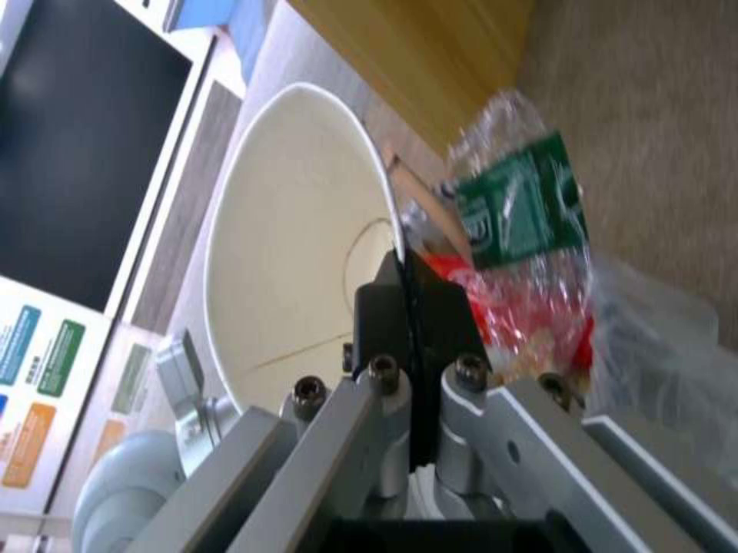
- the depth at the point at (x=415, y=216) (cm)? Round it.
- About 31 cm.
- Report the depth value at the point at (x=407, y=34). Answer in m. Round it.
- About 0.58 m.
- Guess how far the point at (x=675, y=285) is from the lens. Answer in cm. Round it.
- About 43 cm.
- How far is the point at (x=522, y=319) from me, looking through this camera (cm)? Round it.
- About 24 cm.
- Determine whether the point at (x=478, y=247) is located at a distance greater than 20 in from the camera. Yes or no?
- No.
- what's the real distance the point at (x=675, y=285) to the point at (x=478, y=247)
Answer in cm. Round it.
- About 34 cm.
